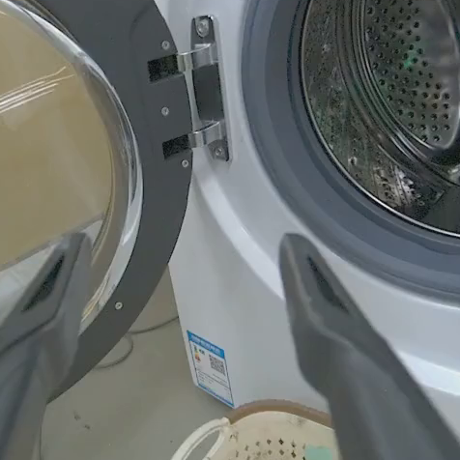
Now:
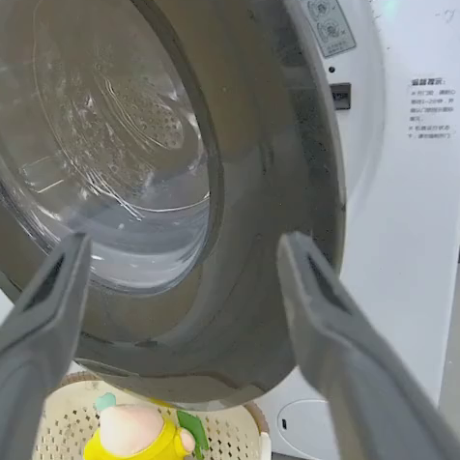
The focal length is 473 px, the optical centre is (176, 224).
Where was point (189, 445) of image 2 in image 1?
out of view
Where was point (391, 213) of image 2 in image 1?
out of view
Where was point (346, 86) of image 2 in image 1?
out of view
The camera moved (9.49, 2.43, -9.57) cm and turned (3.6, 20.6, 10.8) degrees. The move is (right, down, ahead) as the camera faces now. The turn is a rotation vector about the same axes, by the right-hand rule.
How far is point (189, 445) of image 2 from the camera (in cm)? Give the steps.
In image 1: out of view, so can't triangulate
Depth by eye ≈ 53.8 cm
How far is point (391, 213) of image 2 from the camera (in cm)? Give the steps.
In image 1: out of view, so can't triangulate
Depth by eye ≈ 39.5 cm
